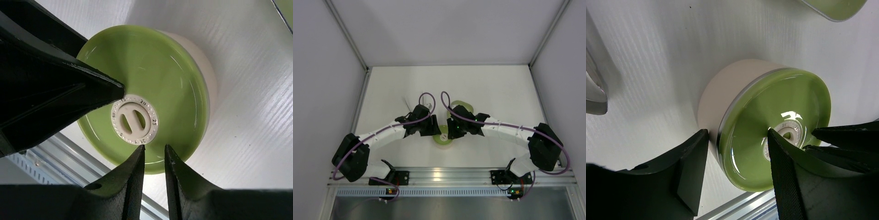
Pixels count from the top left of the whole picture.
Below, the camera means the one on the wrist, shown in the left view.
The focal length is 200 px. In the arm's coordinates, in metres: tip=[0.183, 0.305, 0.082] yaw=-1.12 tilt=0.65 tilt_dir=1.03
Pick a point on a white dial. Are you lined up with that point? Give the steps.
White dial: pixel (134, 120)
Where the gripper would land if lowered vertically: (155, 144)
Gap right in the picture ≈ -0.018 m
Gap up in the picture ≈ 0.019 m
Picture right, in the arm's axes = (cos(yaw), sin(yaw)) = (cos(-1.12), sin(-1.12)) = (0.436, -0.900)
Picture up, in the arm's axes = (-sin(yaw), cos(yaw)) = (0.900, 0.436)
Move = gap right × picture right + gap up × picture up = -0.018 × (0.436, -0.900) + 0.019 × (0.900, 0.436) = (0.009, 0.024) m
Target = tip + move = (0.183, 0.305) + (0.009, 0.024) = (0.192, 0.329) m
Distance to move = √(0.009² + 0.024²) = 0.026 m
Lined up (within 0.02 m)? 0.026 ≥ 0.02, so no
